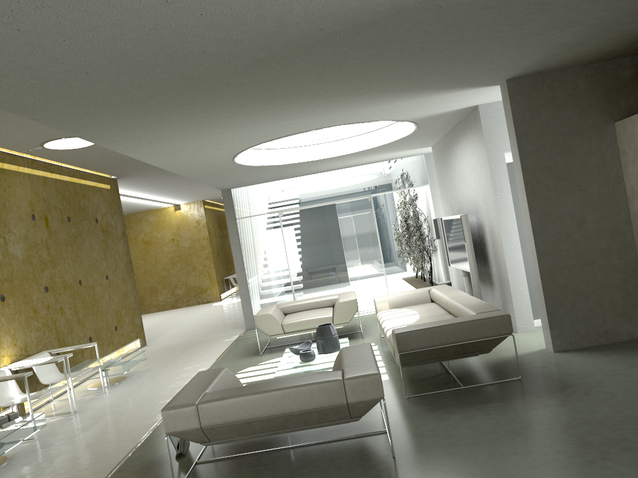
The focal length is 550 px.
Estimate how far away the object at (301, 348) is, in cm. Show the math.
Edges: (290, 350), (312, 342)
Physical size ~ 26.8 cm
Size in pixels = sqrt((312 - 290)**2 + (350 - 342)**2) = 23 px
Distance from the camera = focal length * physical size / size in pixels = 550 * 26.8 / 23 = 640.9 cm
